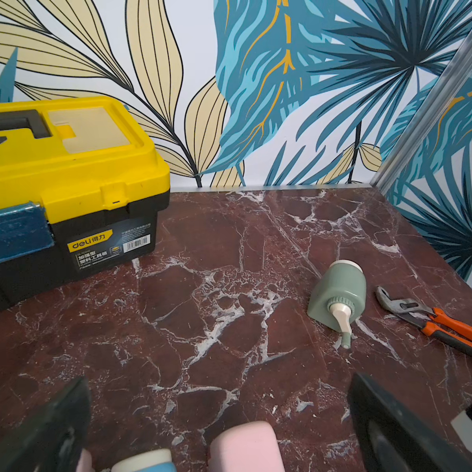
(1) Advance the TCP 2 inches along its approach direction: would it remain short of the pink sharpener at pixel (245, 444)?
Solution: Yes
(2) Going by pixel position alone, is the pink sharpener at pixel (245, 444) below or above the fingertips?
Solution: Below
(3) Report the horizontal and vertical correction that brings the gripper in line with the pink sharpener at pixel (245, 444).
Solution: 0.9 inches right, 6.7 inches down
